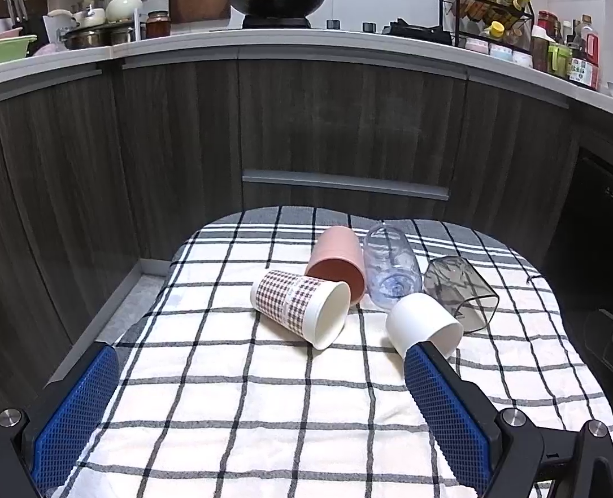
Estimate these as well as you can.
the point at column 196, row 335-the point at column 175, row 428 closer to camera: The point at column 175, row 428
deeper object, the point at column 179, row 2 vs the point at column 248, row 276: The point at column 179, row 2
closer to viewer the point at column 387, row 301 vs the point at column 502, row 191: The point at column 387, row 301
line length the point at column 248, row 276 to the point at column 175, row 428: 24 cm
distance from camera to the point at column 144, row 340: 34 cm
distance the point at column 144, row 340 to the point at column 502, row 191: 98 cm
